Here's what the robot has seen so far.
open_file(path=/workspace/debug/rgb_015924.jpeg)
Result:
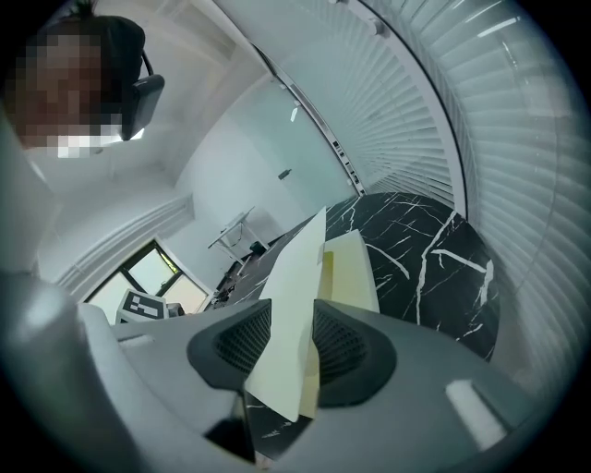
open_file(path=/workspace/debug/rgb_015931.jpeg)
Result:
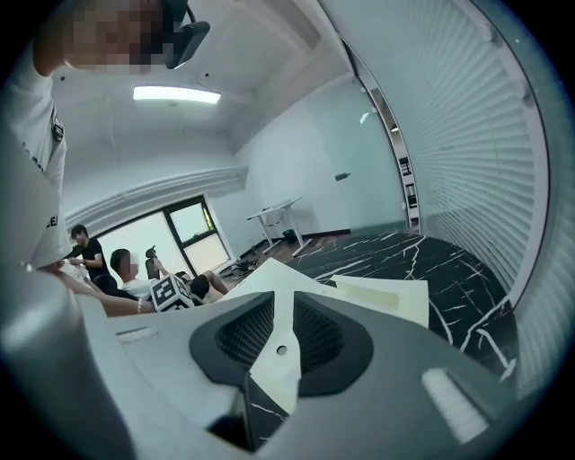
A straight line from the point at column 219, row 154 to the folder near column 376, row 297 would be three hundred seventy centimetres long.
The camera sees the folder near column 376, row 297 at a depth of twenty-five centimetres.
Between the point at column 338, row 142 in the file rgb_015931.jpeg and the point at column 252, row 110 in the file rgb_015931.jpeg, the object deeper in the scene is the point at column 252, row 110 in the file rgb_015931.jpeg.
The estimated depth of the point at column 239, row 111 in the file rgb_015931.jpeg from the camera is two hundred fifty-four centimetres.
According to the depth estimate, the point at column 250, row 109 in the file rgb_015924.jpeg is one hundred sixty-three centimetres from the camera.
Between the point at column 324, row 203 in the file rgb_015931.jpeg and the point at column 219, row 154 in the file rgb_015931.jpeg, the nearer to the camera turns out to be the point at column 324, row 203 in the file rgb_015931.jpeg.
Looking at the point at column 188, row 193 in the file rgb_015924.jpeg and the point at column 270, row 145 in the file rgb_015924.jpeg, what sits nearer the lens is the point at column 270, row 145 in the file rgb_015924.jpeg.
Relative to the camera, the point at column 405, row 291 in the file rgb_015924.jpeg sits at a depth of eighteen centimetres.
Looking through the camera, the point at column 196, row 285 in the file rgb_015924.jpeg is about two hundred sixty-two centimetres away.
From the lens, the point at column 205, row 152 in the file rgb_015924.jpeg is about two hundred seventeen centimetres away.
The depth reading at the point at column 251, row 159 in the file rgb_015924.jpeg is two hundred eleven centimetres.
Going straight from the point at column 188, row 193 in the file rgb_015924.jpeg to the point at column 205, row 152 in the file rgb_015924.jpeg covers one hundred four centimetres.
